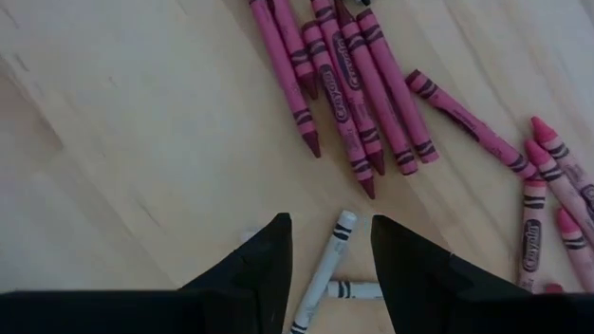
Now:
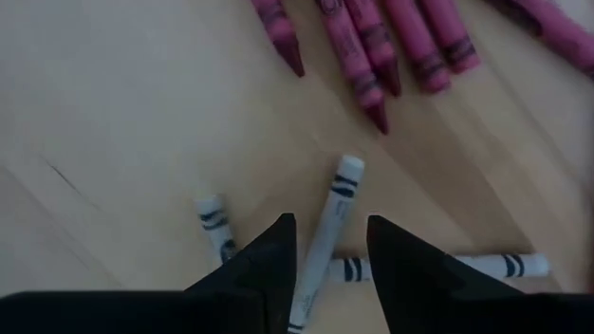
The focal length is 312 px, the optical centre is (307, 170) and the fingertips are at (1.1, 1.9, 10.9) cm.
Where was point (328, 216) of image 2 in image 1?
[329, 251]
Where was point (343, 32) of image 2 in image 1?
[349, 133]
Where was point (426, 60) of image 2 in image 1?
[403, 153]
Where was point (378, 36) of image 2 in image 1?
[371, 136]
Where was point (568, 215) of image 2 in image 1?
[498, 263]
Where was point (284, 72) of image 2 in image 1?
[307, 155]
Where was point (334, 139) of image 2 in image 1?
[337, 200]
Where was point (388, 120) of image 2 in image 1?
[375, 190]
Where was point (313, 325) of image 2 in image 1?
[314, 327]
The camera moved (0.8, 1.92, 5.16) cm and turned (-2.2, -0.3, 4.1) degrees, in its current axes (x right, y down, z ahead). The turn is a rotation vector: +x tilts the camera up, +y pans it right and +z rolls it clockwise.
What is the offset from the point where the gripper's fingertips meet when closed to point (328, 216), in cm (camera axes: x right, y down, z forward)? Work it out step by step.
Match in image 1: (329, 251)
Lens distortion: small
Corrected for the turn = (329, 251) rotated by (2.2, 0.3, -4.1) degrees = (336, 237)
Shift in y = 237 - 216 = 21 px
Pixels from centre = 237 - 170 = 67 px
Depth = (focal length * move down - pixels from centre * move ahead) / shift = (312 * 1.92 - 67 * 5.16) / 21 = (599.04 - 345.72) / 21 = 253.32 / 21 = 12.1 cm
Right of the camera = (x - centre x) * depth / focal length = (328 - 307) * 12.1 / 312 = 0.8 cm
Down from the camera = (y - centre y) * depth / focal length = (216 - 170) * 12.1 / 312 = 1.8 cm
Offset = (right, down, depth) - fingertips = (0.8, 1.8, 12.1) - (1.1, 1.9, 10.9) = (-0.3, -0.1, 1.2) cm
Is that point where the fingertips would close? maybe
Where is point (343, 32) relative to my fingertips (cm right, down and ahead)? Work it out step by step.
Match in image 1: (349, 133)
Lens distortion: small
Corrected for the turn = (349, 133) rotated by (2.2, 0.3, -4.1) degrees = (348, 118)
Shift in y = 118 - 32 = 86 px
Pixels from centre = 118 - 170 = -52 px
Depth = (focal length * move down - pixels from centre * move ahead) / shift = (312 * 1.92 - (-52) * 5.16) / 86 = (599.04 - (-268.32)) / 86 = 867.36 / 86 = 10.1 cm
Right of the camera = (x - centre x) * depth / focal length = (343 - 307) * 10.1 / 312 = 1.2 cm
Down from the camera = (y - centre y) * depth / focal length = (32 - 170) * 10.1 / 312 = -4.5 cm
Offset = (right, down, depth) - fingertips = (1.2, -4.5, 10.1) - (1.1, 1.9, 10.9) = (0.1, -6.4, -0.8) cm
Is that point where the fingertips would close? no
